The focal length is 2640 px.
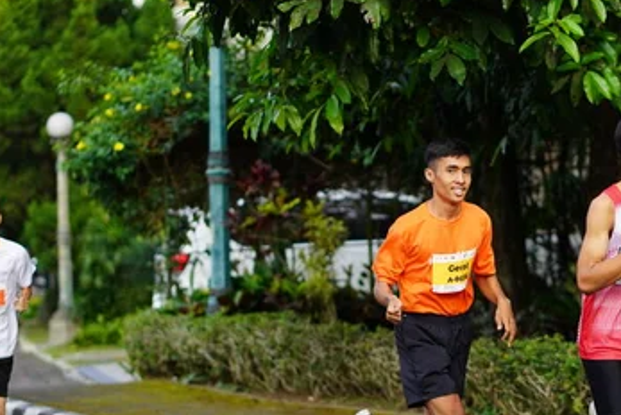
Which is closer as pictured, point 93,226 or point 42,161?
point 93,226

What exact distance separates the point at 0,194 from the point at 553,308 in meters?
26.5

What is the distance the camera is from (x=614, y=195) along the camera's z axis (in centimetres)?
974

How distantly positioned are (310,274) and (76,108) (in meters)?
18.5

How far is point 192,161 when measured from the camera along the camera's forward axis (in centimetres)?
2627

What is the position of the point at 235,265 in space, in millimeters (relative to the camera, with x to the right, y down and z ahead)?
(-735, 569, 25874)

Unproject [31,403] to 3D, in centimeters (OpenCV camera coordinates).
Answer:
(-210, 148, 1997)

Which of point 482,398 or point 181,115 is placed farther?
point 181,115

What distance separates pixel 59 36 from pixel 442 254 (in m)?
35.8

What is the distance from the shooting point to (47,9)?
153 ft

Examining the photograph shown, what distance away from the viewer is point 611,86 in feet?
45.3

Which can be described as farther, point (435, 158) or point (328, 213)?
point (328, 213)

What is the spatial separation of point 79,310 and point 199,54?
79.7 feet

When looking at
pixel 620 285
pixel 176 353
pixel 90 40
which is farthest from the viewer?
pixel 90 40

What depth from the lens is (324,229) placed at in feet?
74.1

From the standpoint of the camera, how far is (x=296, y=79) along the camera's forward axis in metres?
15.5

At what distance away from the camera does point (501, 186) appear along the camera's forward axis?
2072cm

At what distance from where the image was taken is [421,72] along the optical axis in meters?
16.4

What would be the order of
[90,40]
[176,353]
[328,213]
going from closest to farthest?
[176,353], [328,213], [90,40]

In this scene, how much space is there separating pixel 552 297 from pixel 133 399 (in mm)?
3864

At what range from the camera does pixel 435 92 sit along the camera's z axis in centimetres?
1939

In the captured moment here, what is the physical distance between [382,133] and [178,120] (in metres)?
5.59

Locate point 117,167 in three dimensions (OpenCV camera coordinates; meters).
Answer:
(-1.86, -0.39, 25.54)
